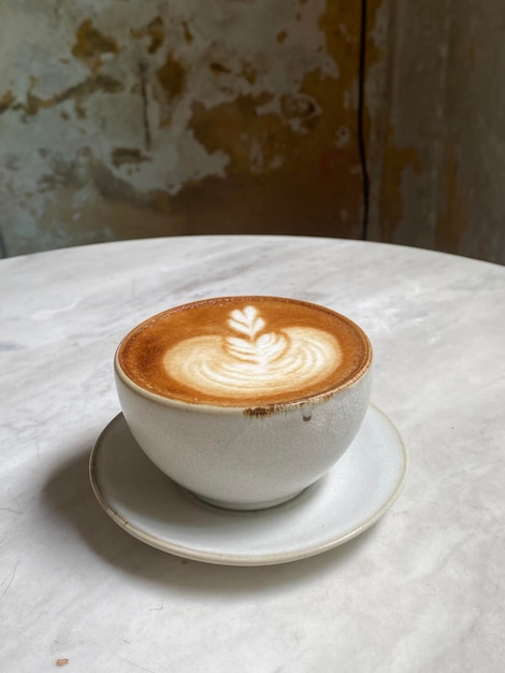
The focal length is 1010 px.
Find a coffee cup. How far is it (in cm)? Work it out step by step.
Position in the image: (244, 395)
Endpoints: (119, 399), (369, 390)
Size in the image = sqrt((369 - 119)^2 + (399 - 390)^2) = 250 px
Actual size ≈ 10.7 cm
Distance = focal length * actual size / size in the image = 1010 * 10.7 / 250 = 43.2 cm
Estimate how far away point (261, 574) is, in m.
0.417
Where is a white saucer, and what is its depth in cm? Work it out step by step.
Position in the image: (250, 529)
Endpoints: (102, 505), (397, 497)
Size in the image = sqrt((397 - 102)^2 + (505 - 497)^2) = 295 px
Actual size ≈ 12.9 cm
Distance = focal length * actual size / size in the image = 1010 * 12.9 / 295 = 44.2 cm
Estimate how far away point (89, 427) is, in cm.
53.2
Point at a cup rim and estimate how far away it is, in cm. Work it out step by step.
Position in the image: (245, 406)
Endpoints: (114, 370), (370, 363)
Size in the image = sqrt((370 - 114)^2 + (370 - 363)^2) = 256 px
Actual size ≈ 10.4 cm
Distance = focal length * actual size / size in the image = 1010 * 10.4 / 256 = 41.0 cm
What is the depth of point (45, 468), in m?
0.495
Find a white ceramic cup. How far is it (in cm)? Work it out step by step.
Position in the image: (247, 438)
Endpoints: (138, 442), (357, 431)
Size in the image = sqrt((357 - 138)^2 + (442 - 431)^2) = 219 px
Actual size ≈ 9.1 cm
Distance = focal length * actual size / size in the image = 1010 * 9.1 / 219 = 42.0 cm
